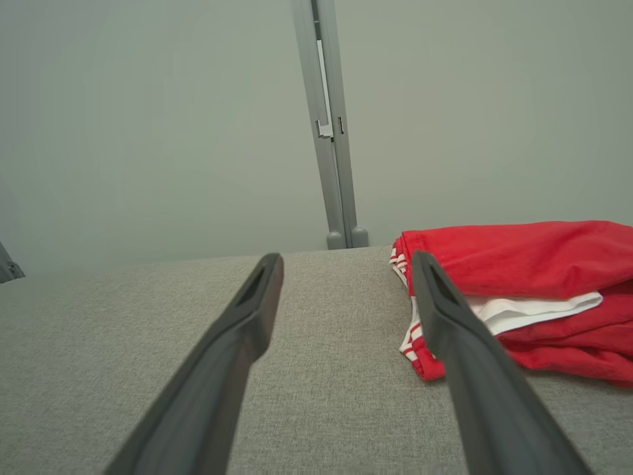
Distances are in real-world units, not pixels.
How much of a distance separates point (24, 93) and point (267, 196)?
19.86 inches

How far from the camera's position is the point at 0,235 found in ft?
2.77

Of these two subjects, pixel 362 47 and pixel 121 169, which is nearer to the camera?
pixel 362 47

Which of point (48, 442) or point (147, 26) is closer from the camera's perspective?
point (48, 442)

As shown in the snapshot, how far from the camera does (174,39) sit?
1.683 feet

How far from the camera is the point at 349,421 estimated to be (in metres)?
0.22

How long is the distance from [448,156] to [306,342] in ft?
1.35

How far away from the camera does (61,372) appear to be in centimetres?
30.1

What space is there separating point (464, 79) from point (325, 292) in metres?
0.40

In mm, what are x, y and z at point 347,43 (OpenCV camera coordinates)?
(46, -291, 480)

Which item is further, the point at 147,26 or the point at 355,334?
the point at 147,26

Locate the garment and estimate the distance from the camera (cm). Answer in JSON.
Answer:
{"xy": [546, 291], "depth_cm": 22.4}

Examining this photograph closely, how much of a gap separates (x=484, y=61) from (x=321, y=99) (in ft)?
0.83

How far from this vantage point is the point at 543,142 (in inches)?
20.05

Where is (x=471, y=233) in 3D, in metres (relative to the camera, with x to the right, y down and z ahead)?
(0.151, -0.004, 0.306)

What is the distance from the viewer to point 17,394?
28.5 cm

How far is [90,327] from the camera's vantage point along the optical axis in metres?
0.35

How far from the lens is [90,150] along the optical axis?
0.65 m
